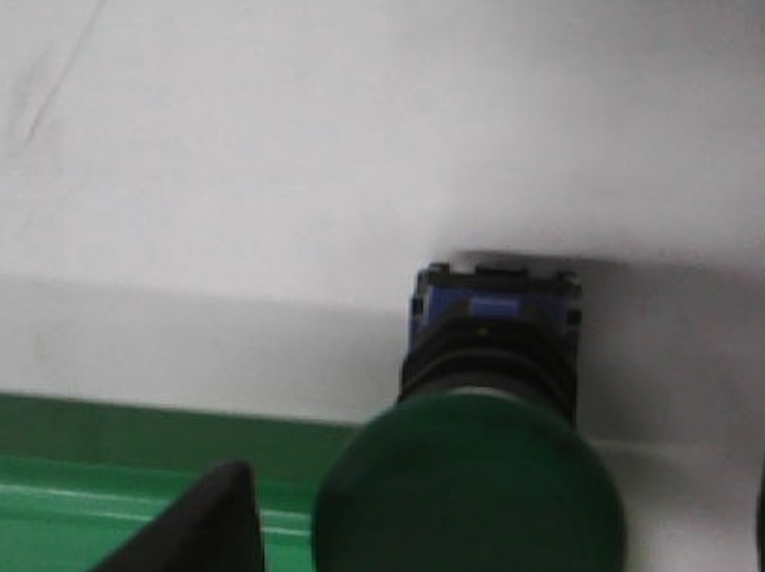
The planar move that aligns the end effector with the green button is 6 mm left and 3 mm up.
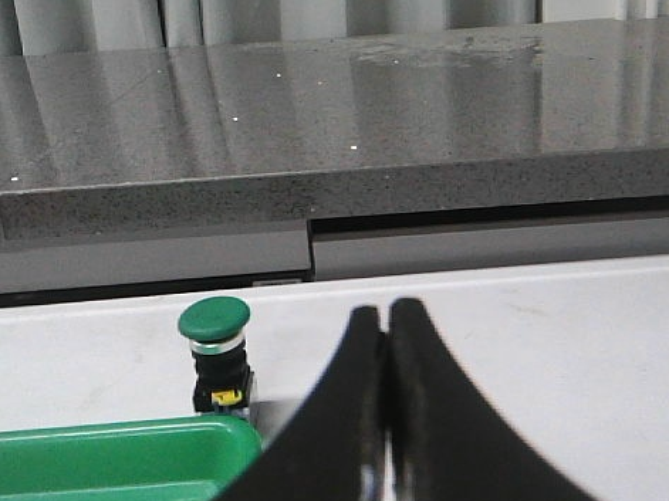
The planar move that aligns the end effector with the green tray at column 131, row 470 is 135 mm left and 210 mm down.
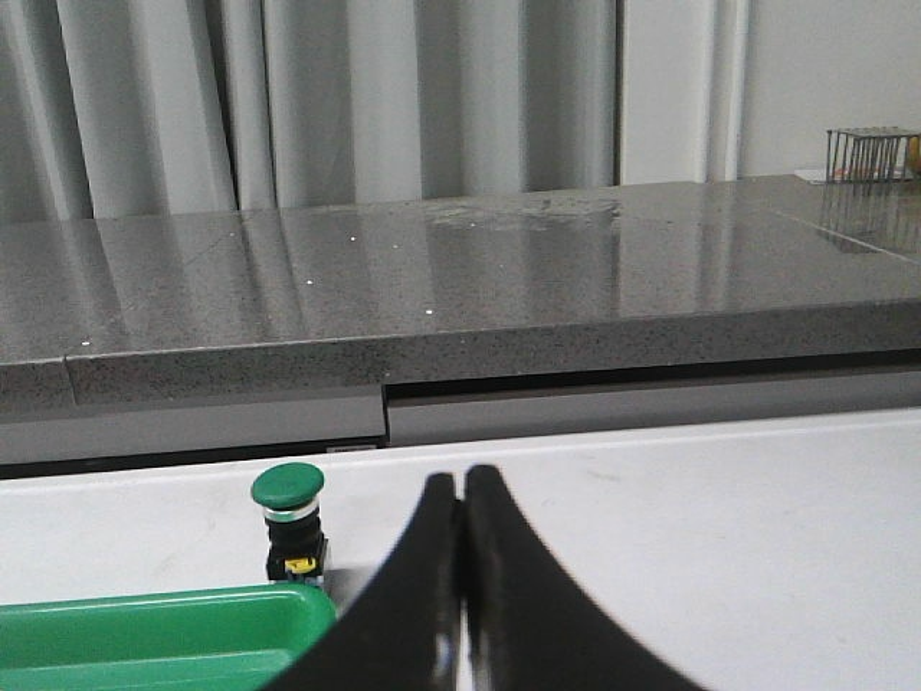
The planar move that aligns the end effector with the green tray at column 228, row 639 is 123 mm left and 211 mm down.
